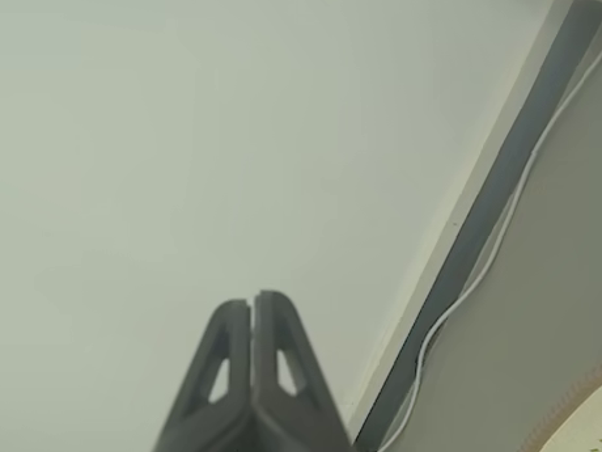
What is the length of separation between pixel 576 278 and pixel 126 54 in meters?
0.527

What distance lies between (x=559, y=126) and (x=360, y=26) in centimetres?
26.5

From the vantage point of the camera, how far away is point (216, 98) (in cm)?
69.7

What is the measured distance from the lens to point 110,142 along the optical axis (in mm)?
687

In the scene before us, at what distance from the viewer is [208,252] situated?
77.9 centimetres

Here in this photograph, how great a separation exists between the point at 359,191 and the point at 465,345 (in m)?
0.255

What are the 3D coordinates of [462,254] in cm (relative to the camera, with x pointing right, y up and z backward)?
(21.0, -3.8, -86.5)

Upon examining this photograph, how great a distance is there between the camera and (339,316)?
876 mm

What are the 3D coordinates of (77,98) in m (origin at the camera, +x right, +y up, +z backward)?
(-0.233, 0.133, -0.657)

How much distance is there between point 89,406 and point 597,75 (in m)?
0.740

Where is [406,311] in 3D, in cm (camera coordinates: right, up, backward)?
(14.1, -11.6, -88.6)

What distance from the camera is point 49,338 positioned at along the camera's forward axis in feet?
2.542

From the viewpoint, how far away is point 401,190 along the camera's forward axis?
811 mm

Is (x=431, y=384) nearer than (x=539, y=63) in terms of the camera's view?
No

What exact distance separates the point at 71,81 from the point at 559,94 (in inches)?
21.84

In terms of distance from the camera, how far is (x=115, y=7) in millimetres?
629

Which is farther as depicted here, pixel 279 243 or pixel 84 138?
pixel 279 243

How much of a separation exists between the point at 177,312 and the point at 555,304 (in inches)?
17.50

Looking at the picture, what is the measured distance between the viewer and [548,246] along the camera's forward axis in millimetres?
754

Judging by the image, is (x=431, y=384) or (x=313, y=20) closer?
(x=313, y=20)

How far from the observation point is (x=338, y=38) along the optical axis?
704 mm
